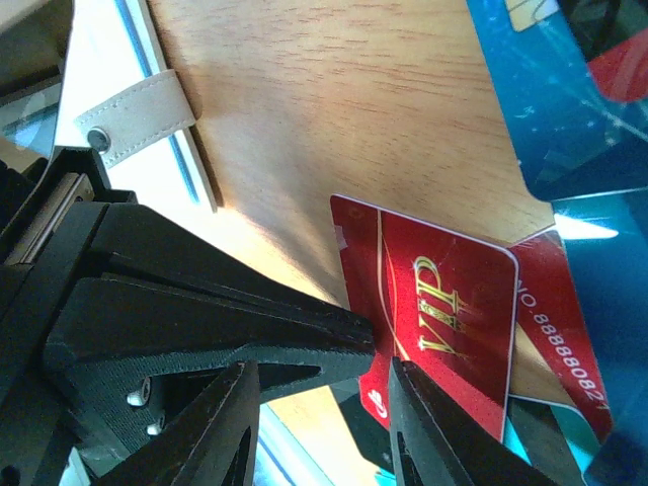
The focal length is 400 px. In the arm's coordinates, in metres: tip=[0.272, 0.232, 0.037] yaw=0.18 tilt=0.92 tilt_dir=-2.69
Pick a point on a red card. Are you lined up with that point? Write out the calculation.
Red card: pixel (550, 318)
Spot straight below the gripper: (400, 327)
Offset right in the image ≈ 0.030 m
Offset up in the image ≈ 0.032 m
Image right, in the arm's axes = (cos(yaw), sin(yaw)) = (cos(0.18), sin(0.18)) = (0.984, 0.179)
Image up, in the arm's axes = (-sin(yaw), cos(yaw)) = (-0.179, 0.984)
Move = offset right × image right + offset up × image up = 0.030 × (0.984, 0.179) + 0.032 × (-0.179, 0.984) = (0.024, 0.037) m
New position = tip + move = (0.272, 0.232) + (0.024, 0.037) = (0.296, 0.269) m
Length of the move = √(0.024² + 0.037²) = 0.044 m
Lined up (within 0.02 m)? 0.044 ≥ 0.02, so no
